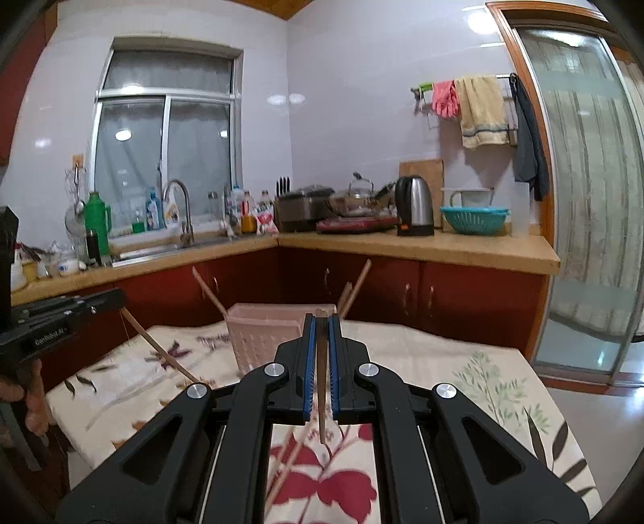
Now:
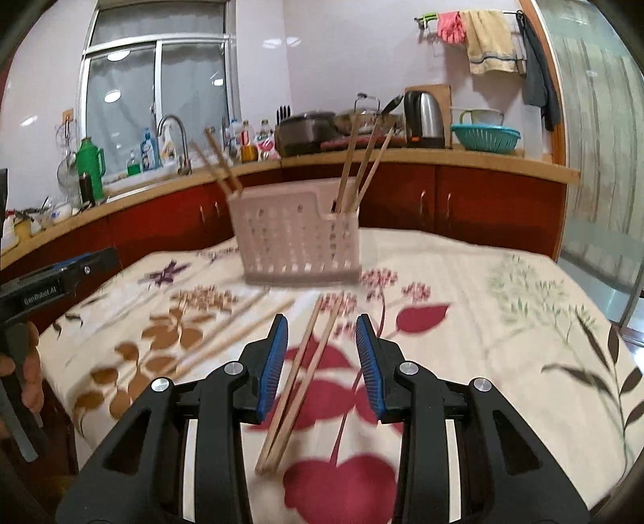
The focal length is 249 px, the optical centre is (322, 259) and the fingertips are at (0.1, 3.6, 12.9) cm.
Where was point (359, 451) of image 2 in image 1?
[317, 520]
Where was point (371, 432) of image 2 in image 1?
[329, 509]
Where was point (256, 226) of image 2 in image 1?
[248, 340]
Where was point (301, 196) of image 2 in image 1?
[287, 328]
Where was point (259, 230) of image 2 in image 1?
[250, 342]
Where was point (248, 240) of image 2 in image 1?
[241, 346]
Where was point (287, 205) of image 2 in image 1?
[275, 334]
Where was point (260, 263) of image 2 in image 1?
[251, 364]
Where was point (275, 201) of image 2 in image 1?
[265, 327]
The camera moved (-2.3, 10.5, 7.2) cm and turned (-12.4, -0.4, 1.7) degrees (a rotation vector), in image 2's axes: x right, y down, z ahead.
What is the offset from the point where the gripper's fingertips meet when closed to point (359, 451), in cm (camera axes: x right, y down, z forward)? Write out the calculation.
Match in image 1: (317, 520)
Lens distortion: too large to triangulate
Depth by eye ~ 14.0 cm
Right of the camera ~ 2.7 cm
Down from the camera ~ 13.9 cm
From the fingertips = (right, down, depth) - fingertips = (2.7, 13.9, 14.0) - (0.1, 3.6, 12.9) = (2.6, 10.3, 1.1) cm
Would the fingertips close on that exact spot? no
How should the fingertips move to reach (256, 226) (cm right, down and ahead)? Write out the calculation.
Match in image 1: (248, 340)
Lens distortion: too large to triangulate
Depth by eye ~ 33.7 cm
Right of the camera ~ -9.2 cm
Down from the camera ~ -4.7 cm
From the fingertips = (right, down, depth) - fingertips = (-9.2, -4.7, 33.7) - (0.1, 3.6, 12.9) = (-9.3, -8.3, 20.8) cm
Would the fingertips close on that exact spot? no
